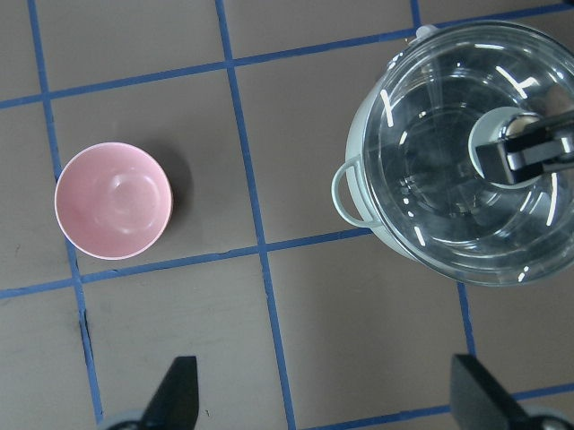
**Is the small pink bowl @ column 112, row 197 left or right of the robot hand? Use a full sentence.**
The small pink bowl @ column 112, row 197 is positioned to the gripper's left.

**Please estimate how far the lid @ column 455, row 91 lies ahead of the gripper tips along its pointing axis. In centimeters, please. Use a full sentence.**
The lid @ column 455, row 91 lies ahead of the gripper tips, along the gripper axis, by 31.3 cm.

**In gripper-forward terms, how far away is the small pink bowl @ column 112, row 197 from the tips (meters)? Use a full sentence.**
Looking down the gripper's axis, the fingertips are behind the small pink bowl @ column 112, row 197 by 0.366 m.

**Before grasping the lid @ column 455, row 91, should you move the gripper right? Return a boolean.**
true

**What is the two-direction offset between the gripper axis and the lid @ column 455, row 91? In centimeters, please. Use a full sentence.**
The sideways and vertical offset from the gripper's axis to the lid @ column 455, row 91 is 17.0 cm right and 16.3 cm up.

